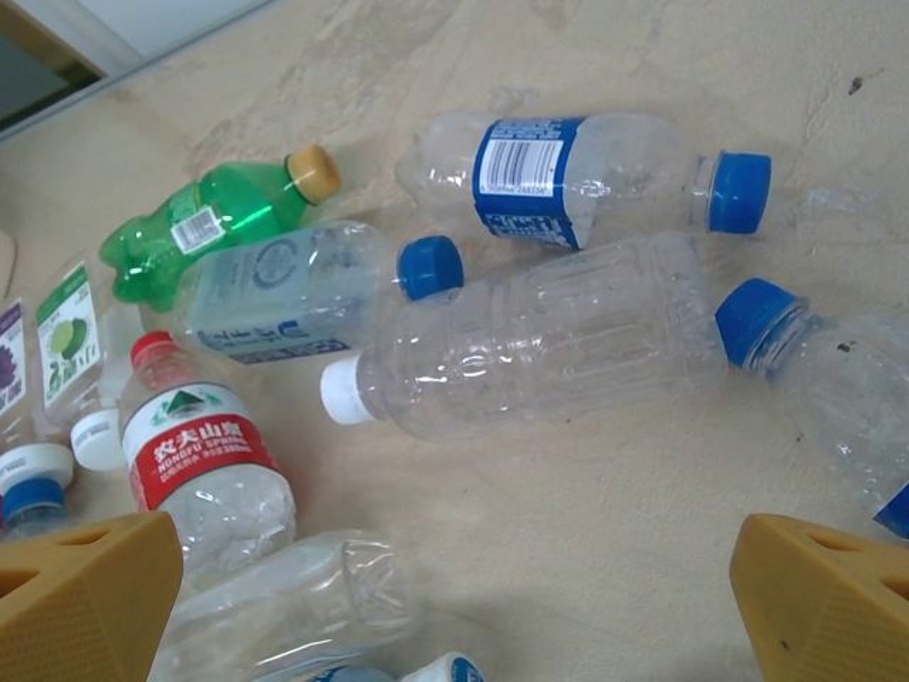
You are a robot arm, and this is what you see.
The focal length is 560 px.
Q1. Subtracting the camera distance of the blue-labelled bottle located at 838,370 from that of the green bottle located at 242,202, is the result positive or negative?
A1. Positive.

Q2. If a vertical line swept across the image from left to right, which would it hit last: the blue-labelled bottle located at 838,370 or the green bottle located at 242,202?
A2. The blue-labelled bottle.

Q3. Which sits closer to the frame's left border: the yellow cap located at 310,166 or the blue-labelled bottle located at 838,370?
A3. The yellow cap.

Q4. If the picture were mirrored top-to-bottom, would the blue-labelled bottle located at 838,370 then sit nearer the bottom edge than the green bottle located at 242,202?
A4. No.

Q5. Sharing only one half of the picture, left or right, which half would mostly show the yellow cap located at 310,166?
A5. Left.

